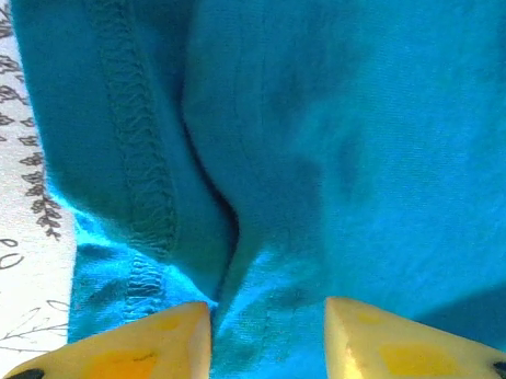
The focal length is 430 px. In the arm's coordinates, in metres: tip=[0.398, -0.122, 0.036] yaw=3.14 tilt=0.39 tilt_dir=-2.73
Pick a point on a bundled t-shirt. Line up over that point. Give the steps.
Bundled t-shirt: pixel (301, 103)
Going straight down, the gripper lands at: (247, 287)
Gap right in the picture ≈ 0.015 m
Gap up in the picture ≈ 0.045 m
Picture right, in the arm's axes = (cos(yaw), sin(yaw)) = (cos(3.14), sin(3.14)) = (-1.000, 0.002)
Picture up, in the arm's axes = (-sin(yaw), cos(yaw)) = (-0.002, -1.000)
Move = gap right × picture right + gap up × picture up = 0.015 × (-1.000, 0.002) + 0.045 × (-0.002, -1.000) = (-0.015, -0.045) m
New position = tip + move = (0.398, -0.122) + (-0.015, -0.045) = (0.383, -0.167) m
Length of the move = √((-0.015)² + (-0.045)²) = 0.047 m
Lined up to begin with (within 0.02 m)? 0.047 ≥ 0.02, so no
